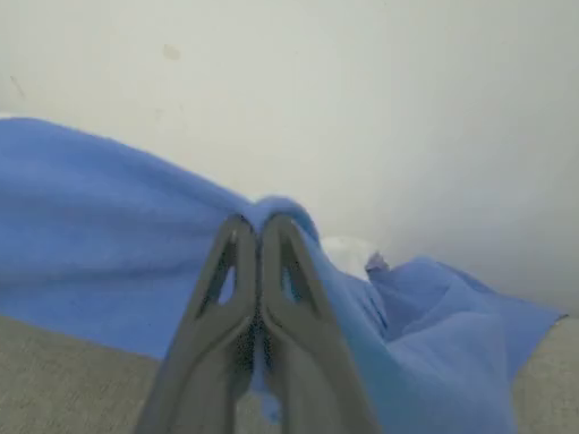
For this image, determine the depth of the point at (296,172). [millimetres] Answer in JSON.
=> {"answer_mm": 358}
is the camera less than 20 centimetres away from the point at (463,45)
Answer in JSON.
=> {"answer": false}
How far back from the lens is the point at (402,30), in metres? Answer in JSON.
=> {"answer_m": 0.261}
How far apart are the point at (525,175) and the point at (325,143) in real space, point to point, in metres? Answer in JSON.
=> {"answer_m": 0.113}
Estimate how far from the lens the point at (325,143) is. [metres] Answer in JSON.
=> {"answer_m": 0.331}
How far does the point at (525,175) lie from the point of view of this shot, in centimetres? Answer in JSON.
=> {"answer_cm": 31.7}
